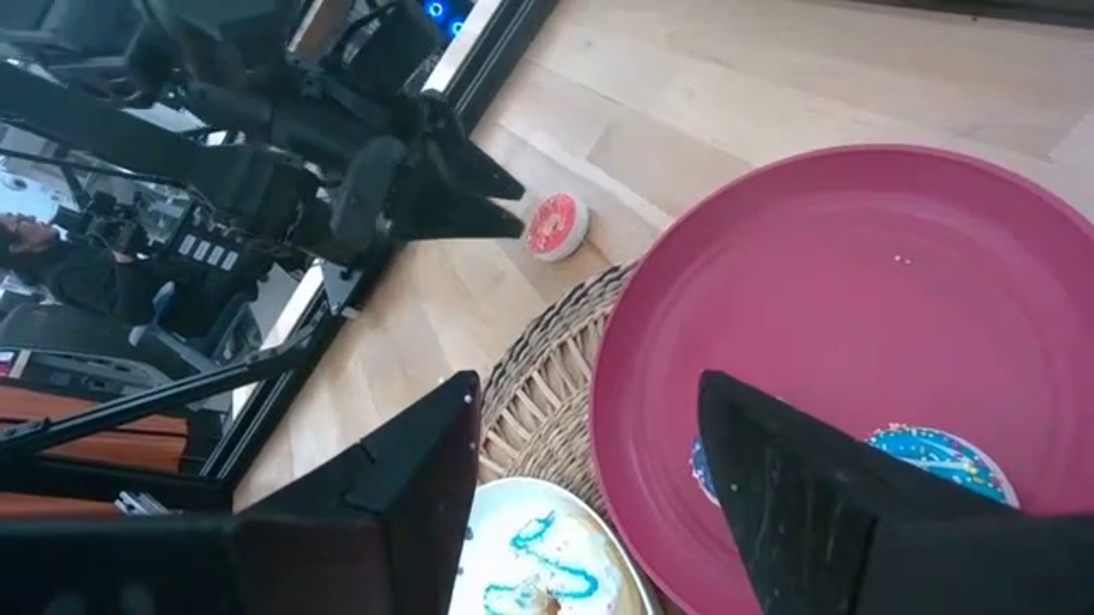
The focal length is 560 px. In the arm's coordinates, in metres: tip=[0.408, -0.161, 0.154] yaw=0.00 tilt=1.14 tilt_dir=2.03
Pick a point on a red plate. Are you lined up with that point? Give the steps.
Red plate: pixel (853, 289)
Spot straight below the gripper: (868, 524)
Offset right in the image ≈ 0.022 m (as if seen from straight overhead; perspective puts the point's pixel left of the landing spot)
Offset up in the image ≈ 0.089 m
Image right, in the arm's axes = (cos(yaw), sin(yaw)) = (cos(0.00), sin(0.00)) = (1.000, 0.000)
Image up, in the arm's axes = (-sin(yaw), cos(yaw)) = (0.000, 1.000)
Move = offset right × image right + offset up × image up = 0.022 × (1.000, 0.000) + 0.089 × (0.000, 1.000) = (0.022, 0.089) m
Target = tip + move = (0.408, -0.161) + (0.022, 0.089) = (0.430, -0.072) m
Distance to move = √(0.022² + 0.089²) = 0.092 m
Lined up (within 0.02 m)? 0.092 ≥ 0.02, so no
